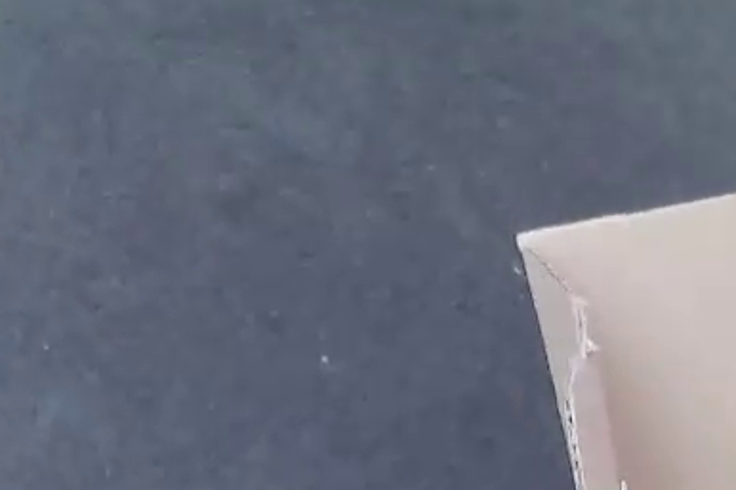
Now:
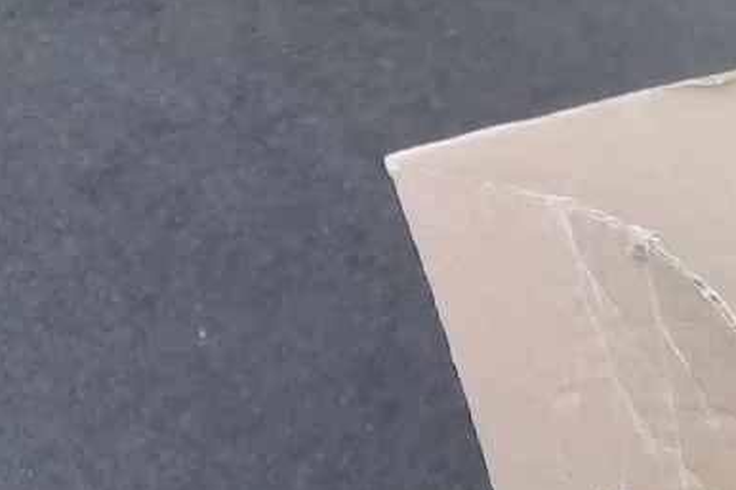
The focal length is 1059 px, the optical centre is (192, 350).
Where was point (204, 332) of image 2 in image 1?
[327, 358]
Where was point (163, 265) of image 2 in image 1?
[294, 292]
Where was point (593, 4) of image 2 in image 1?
[694, 85]
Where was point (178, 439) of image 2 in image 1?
[298, 453]
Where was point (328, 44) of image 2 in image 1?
[455, 99]
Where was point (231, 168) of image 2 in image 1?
[361, 208]
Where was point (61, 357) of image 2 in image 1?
[197, 367]
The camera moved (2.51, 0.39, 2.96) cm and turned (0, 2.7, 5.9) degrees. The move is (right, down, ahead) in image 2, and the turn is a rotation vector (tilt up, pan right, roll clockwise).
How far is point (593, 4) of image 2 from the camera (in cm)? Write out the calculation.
Same point in image 1: (694, 85)
Lens distortion: too large to triangulate
Depth by eye ≈ 39.8 cm
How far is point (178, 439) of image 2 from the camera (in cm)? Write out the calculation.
Same point in image 1: (298, 453)
Lens distortion: small
Corrected for the turn = (298, 453) rotated by (0, -2.7, -5.9) degrees = (258, 444)
Disparity in x = 258 − 178 = 80 px
Pixels from centre = 258 − 192 = 66 px
Depth = (focal length × move right − pixels from centre × move ahead) ÷ disparity = (1059 × 2.51 − 66 × 2.96) ÷ 80 = (2658.09 − 195.36) ÷ 80 = 2462.73 ÷ 80 = 30.8 cm
